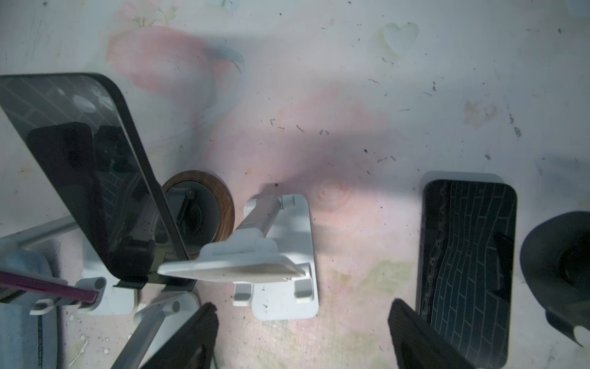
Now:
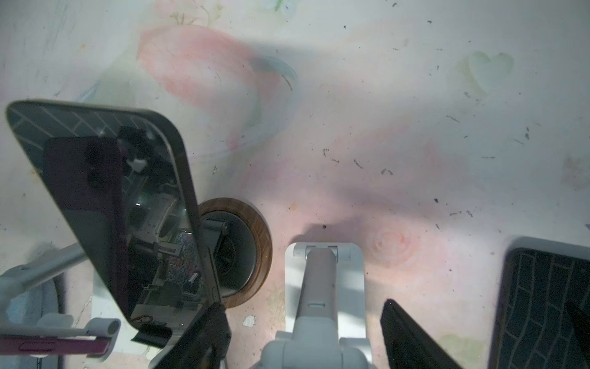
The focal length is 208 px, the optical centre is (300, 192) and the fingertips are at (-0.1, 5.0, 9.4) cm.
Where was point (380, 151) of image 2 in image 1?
[317, 116]
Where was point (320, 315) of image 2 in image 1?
[250, 227]
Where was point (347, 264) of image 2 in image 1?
[292, 210]
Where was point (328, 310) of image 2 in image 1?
[258, 225]
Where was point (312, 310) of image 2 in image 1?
[244, 226]
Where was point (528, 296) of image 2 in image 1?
[441, 217]
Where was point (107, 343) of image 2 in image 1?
[95, 294]
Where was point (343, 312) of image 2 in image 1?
[295, 252]
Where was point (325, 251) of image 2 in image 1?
[271, 198]
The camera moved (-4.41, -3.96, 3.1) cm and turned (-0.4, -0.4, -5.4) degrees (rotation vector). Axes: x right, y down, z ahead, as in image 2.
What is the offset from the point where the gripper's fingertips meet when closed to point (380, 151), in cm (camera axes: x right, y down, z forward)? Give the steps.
In image 1: (317, 116)
Lens distortion: small
Corrected for the turn = (317, 116) rotated by (0.4, 0.4, 5.4) degrees = (326, 116)
Shift in x = 326 - 380 = -54 px
Pixels from centre = 326 - 300 = 26 px
Depth = (focal length × move right - pixels from centre × move ahead) / shift = (208 × (-4.41) - 26 × 3.1) / (-54) = (-917.28 - 80.6) / (-54) = -997.88 / (-54) = 18.5 cm
Right of the camera ≈ 7.1 cm
Down from the camera ≈ -3.4 cm
Offset = (right, down, depth) - fingertips = (7.1, -3.4, 18.5) - (-0.1, 5.0, 9.4) = (7.2, -8.4, 9.1) cm
Is that point where the fingertips would close? no
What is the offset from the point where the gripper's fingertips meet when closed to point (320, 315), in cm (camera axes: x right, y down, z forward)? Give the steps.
In image 1: (250, 227)
Lens distortion: small
Corrected for the turn = (250, 227) rotated by (0.4, 0.4, 5.4) degrees = (249, 221)
Shift in y = 221 - 315 = -94 px
Pixels from centre = 221 - 192 = 29 px
Depth = (focal length × move down - pixels from centre × move ahead) / shift = (208 × (-3.96) - 29 × 3.1) / (-94) = (-823.68 - 89.9) / (-94) = -913.58 / (-94) = 9.7 cm
Right of the camera ≈ 0.9 cm
Down from the camera ≈ 5.3 cm
Offset = (right, down, depth) - fingertips = (0.9, 5.3, 9.7) - (-0.1, 5.0, 9.4) = (1.0, 0.3, 0.3) cm
Is that point where the fingertips would close? yes
